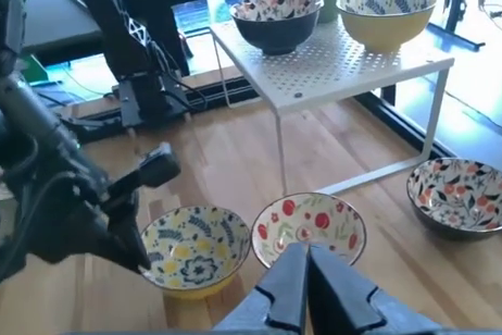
Current distance from fingertips to the mini bowl at [467, 200]?
A: 18.1 cm B: 39.9 cm
B: 39.9 cm
